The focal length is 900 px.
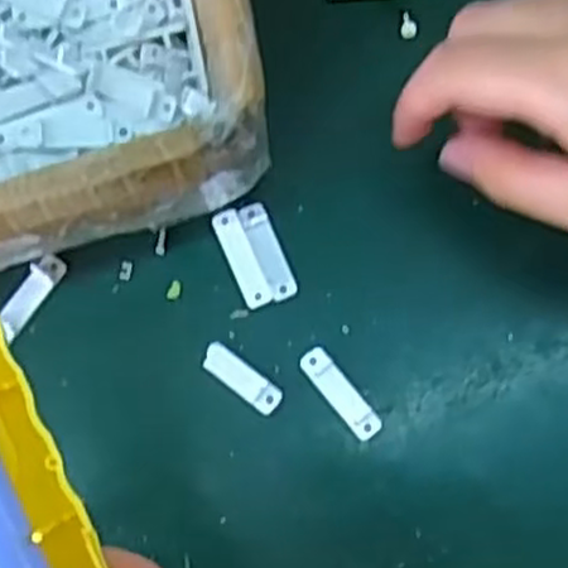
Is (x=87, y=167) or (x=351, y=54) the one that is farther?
(x=351, y=54)

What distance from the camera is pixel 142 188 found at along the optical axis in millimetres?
269

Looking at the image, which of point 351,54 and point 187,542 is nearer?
point 187,542

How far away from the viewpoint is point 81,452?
1.062 ft

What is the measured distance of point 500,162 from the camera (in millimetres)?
283

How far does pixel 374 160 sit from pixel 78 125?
11.0 cm

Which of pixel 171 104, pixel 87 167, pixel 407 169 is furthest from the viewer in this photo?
pixel 407 169

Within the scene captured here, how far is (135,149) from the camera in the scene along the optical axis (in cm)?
26.2

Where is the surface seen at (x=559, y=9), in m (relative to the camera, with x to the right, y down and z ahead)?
(0.079, -0.079, 0.258)

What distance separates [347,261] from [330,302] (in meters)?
0.017

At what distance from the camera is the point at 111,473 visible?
12.62 inches

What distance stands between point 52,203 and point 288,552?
0.143m

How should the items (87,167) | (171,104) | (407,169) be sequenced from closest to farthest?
(87,167) < (171,104) < (407,169)

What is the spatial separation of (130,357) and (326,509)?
0.090m

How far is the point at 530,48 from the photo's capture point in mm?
250

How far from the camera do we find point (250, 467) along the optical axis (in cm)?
31.9

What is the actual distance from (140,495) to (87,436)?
0.095ft

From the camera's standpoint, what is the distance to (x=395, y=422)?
31.9cm

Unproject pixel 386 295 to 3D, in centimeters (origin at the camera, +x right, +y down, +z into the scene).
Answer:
(3.8, 0.4, 33.2)

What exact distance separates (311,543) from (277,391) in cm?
5.5

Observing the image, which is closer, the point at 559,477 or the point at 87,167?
the point at 87,167

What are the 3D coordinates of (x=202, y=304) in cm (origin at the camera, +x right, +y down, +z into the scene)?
(-3.0, 0.8, 33.4)

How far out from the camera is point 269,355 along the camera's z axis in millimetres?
326
